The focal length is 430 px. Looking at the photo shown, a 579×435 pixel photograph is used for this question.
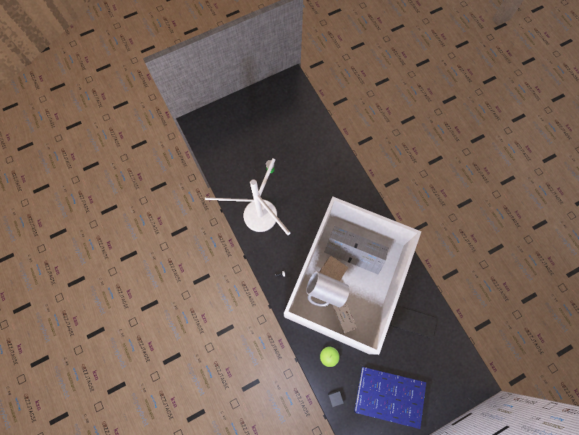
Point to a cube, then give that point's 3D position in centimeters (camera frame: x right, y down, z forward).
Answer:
(335, 398), at (14.3, 56.0, 132.2)

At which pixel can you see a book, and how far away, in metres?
(390, 397), 1.327 metres

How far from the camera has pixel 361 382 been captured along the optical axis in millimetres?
1339

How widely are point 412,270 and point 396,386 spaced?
0.39m

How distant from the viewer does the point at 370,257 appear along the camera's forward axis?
4.582ft

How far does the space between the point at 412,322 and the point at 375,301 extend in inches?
5.30

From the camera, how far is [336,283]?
1.28m

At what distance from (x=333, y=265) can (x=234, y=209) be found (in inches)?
16.55

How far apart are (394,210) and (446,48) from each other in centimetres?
112.2

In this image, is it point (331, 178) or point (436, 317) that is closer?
point (436, 317)

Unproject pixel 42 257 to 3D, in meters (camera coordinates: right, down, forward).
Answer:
(-1.300, 0.211, 2.241)

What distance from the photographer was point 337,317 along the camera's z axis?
1.39 meters

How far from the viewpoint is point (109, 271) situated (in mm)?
2221

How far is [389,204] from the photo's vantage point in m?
2.33

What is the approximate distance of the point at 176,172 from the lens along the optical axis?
238.3 centimetres

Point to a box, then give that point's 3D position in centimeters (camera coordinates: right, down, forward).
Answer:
[357,250], at (22.2, 10.8, 139.9)

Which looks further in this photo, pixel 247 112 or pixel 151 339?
pixel 151 339

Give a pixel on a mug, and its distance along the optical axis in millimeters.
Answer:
(326, 290), 1261 millimeters

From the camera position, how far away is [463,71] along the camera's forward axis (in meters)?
2.58

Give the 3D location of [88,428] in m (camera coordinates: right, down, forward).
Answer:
(-0.944, 0.988, 2.004)

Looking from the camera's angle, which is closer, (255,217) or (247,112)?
(255,217)
